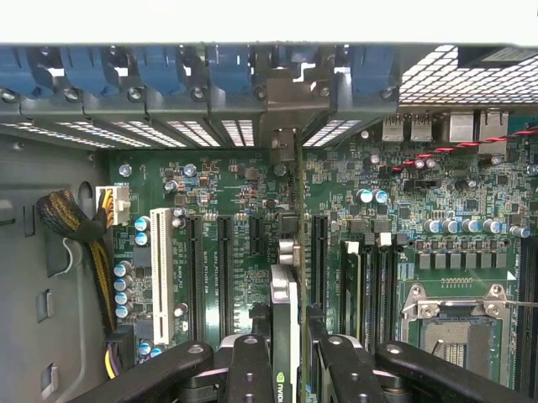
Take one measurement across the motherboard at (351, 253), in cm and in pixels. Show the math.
True size ~ 27.6 cm
Edge pixels: (114, 242), (520, 262)
Size in the image = sqrt((520 - 114)**2 + (262 - 242)**2) = 406 px
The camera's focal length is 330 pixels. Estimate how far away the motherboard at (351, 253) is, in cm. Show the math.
Distance = focal length * true size / size in the image = 330 * 27.6 / 406 = 22.4 cm
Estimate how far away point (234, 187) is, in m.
0.217
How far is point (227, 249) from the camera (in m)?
0.219
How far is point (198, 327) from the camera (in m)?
0.221
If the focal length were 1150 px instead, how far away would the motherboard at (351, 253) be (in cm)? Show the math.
Distance = focal length * true size / size in the image = 1150 * 27.6 / 406 = 78.2 cm
